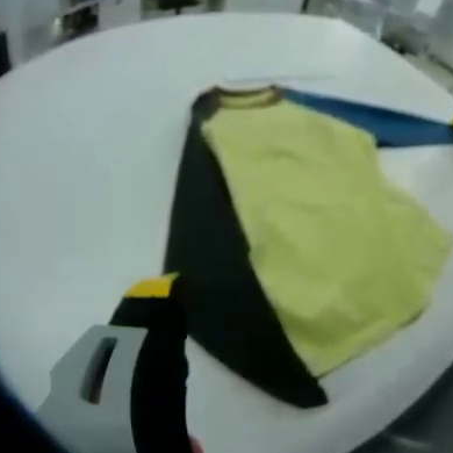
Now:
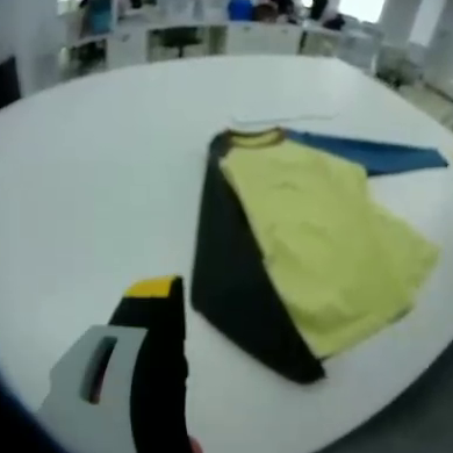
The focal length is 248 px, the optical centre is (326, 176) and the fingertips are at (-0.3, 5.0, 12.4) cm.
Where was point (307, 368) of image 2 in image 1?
[303, 392]
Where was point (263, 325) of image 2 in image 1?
[248, 339]
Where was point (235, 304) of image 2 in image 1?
[214, 311]
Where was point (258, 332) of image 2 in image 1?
[243, 347]
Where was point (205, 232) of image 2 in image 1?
[179, 215]
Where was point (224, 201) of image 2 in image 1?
[205, 174]
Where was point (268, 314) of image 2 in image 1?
[255, 321]
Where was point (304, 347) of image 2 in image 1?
[299, 363]
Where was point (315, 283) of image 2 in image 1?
[313, 279]
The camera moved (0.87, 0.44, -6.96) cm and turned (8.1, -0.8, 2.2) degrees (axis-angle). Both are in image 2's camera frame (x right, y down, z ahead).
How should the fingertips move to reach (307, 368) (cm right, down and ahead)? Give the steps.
In image 1: (303, 392)
Lens distortion: too large to triangulate
Depth ~ 18.6 cm
Right of the camera ~ -1.9 cm
Down from the camera ~ 18.7 cm
Offset = (right, down, depth) - fingertips = (-1.9, 18.7, 18.6) - (-0.3, 5.0, 12.4) = (-1.6, 13.7, 6.2) cm
Is that point where the fingertips would close? no
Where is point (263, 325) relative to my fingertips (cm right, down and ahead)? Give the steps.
In image 1: (248, 339)
Lens distortion: too large to triangulate
Depth ~ 21.4 cm
Right of the camera ~ -6.5 cm
Down from the camera ~ 15.4 cm
Offset = (right, down, depth) - fingertips = (-6.5, 15.4, 21.4) - (-0.3, 5.0, 12.4) = (-6.2, 10.4, 9.0) cm
Is that point where the fingertips would close? no
